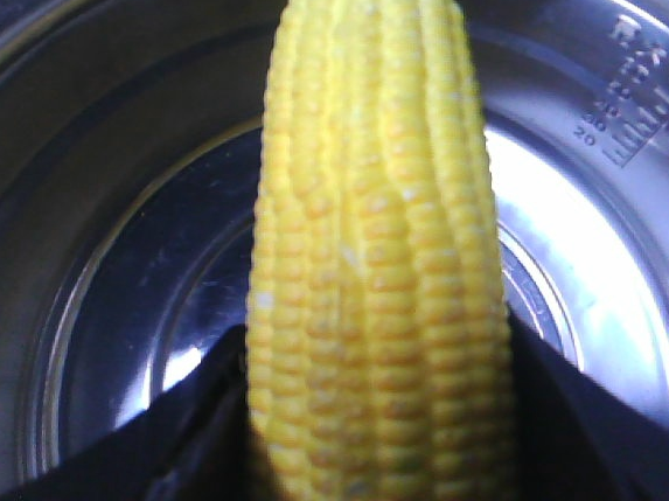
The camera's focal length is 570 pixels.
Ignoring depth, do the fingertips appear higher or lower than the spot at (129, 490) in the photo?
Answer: The fingertips are higher in the photo.
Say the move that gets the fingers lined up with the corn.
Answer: Left 1 millimeter, up 34 millimeters.
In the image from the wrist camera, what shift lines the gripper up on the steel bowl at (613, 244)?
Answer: Right 70 millimeters, up 0 millimeters.
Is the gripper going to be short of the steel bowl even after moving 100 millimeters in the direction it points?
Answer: No.
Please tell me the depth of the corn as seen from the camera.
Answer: Around 85 millimeters.
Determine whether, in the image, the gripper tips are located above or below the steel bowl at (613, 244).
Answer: In the image, the gripper tips are below the steel bowl at (613, 244).
